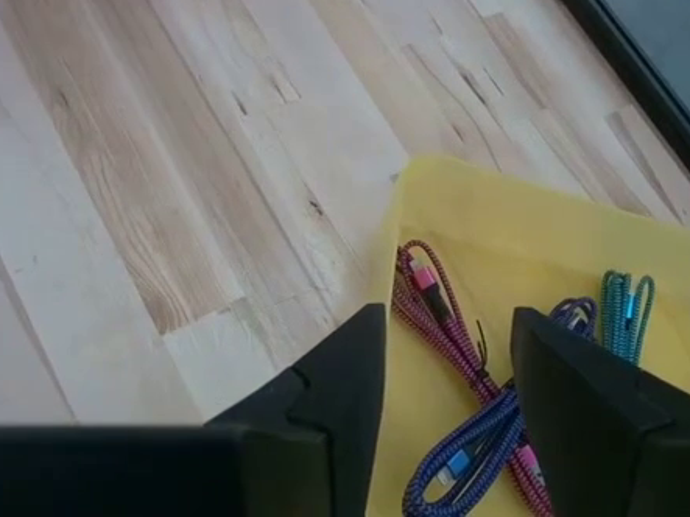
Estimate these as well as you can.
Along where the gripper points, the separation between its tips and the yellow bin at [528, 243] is 17.4 cm.
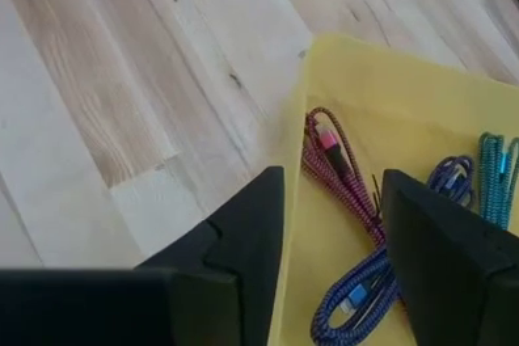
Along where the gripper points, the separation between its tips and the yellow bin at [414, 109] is 16.8 cm.
